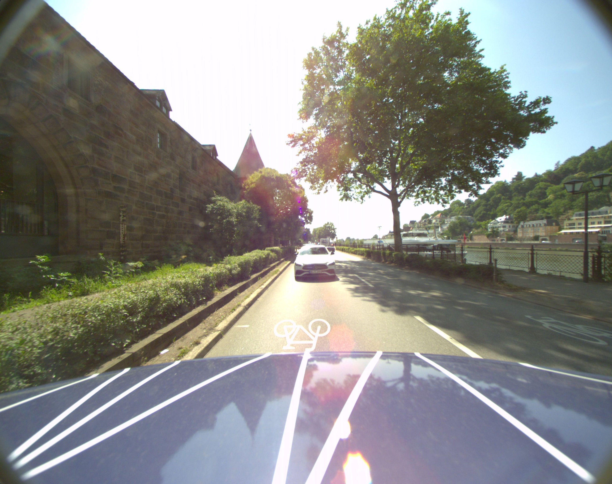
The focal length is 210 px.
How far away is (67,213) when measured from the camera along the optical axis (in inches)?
309

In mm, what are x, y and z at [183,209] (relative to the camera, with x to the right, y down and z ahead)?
(-8547, -2413, 14813)

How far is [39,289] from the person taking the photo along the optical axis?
18.7 feet

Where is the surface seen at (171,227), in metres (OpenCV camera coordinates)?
(-8.54, -1.03, 13.56)

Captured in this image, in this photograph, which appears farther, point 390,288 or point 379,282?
point 379,282

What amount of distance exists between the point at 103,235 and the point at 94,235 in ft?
1.24

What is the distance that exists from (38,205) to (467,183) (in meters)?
26.1

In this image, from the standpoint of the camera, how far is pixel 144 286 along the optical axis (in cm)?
757

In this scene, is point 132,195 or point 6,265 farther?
point 132,195

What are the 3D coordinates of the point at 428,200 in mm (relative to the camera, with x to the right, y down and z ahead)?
(14454, -5237, 25689)

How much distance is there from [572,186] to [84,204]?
1839cm

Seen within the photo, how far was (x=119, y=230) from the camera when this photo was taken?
972 centimetres

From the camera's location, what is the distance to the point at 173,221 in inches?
541

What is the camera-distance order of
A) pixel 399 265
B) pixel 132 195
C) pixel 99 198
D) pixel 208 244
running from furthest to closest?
pixel 208 244 → pixel 399 265 → pixel 132 195 → pixel 99 198

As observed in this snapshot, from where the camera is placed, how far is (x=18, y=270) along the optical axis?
6.32 m

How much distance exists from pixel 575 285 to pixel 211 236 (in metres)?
19.9

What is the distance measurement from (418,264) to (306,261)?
268 inches

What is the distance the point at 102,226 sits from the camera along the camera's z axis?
8.92 meters

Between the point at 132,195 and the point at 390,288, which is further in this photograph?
the point at 132,195

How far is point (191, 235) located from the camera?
1592 cm

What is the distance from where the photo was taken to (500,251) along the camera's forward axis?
38.5 ft

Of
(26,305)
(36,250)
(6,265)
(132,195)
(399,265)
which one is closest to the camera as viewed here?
(26,305)

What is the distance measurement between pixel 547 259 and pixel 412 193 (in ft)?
51.2
